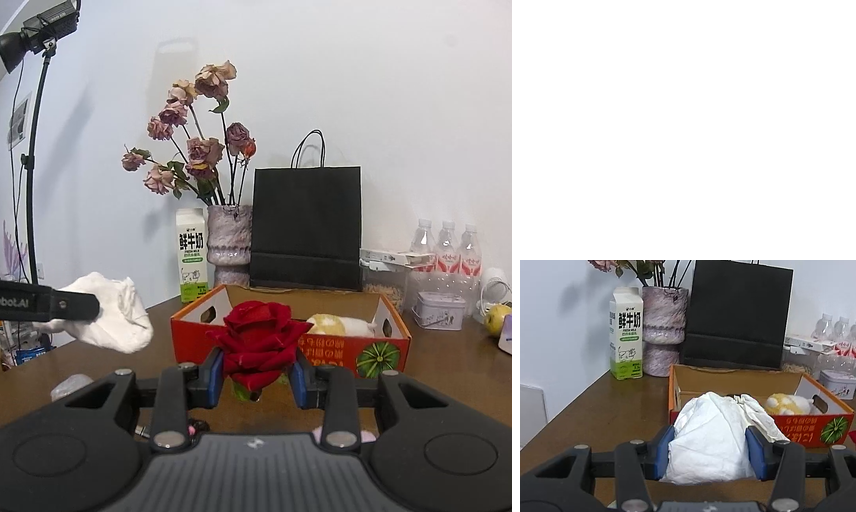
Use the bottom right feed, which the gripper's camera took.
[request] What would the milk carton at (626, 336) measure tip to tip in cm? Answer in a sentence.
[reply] The maximum extent of the milk carton at (626, 336) is roughly 23.9 cm.
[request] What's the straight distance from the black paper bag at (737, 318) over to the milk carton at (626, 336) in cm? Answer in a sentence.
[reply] The black paper bag at (737, 318) and the milk carton at (626, 336) sit about 28.3 cm from each other.
